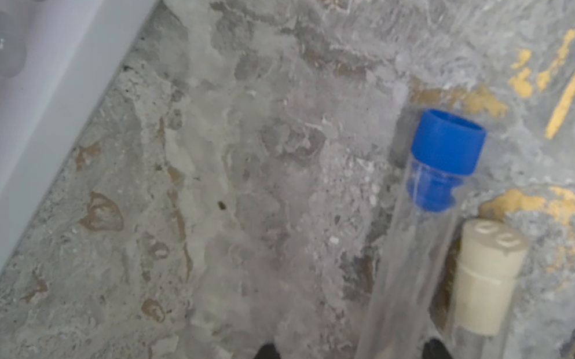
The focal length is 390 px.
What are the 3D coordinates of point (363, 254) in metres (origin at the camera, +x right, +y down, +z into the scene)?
(0.022, 0.019, 0.109)

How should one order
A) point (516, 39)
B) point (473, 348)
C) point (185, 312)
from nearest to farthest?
point (516, 39) → point (473, 348) → point (185, 312)

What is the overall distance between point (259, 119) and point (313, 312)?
0.055 m

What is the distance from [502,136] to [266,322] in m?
0.086

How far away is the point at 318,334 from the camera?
0.121m

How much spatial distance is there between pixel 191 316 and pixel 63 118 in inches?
2.69

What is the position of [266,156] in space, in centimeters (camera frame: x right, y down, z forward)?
(-0.5, -0.6, 11.2)

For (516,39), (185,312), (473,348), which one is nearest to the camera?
(516,39)

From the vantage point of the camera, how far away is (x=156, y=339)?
5.69 inches

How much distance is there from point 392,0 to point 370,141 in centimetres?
3.3

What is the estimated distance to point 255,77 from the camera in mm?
106

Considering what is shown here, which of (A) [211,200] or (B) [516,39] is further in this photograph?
(A) [211,200]

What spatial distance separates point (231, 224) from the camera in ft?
0.399

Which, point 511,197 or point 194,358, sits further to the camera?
point 194,358

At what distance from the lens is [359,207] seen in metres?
0.105

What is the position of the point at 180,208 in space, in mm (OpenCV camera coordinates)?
(-31, 8, 127)

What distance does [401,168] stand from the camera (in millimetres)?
98

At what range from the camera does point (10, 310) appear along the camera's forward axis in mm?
167

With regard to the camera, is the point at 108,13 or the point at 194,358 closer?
the point at 108,13

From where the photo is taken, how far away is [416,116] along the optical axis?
0.093 m

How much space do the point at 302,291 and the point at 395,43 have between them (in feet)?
0.234

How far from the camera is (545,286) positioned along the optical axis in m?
0.093

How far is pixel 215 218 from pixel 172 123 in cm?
2.9
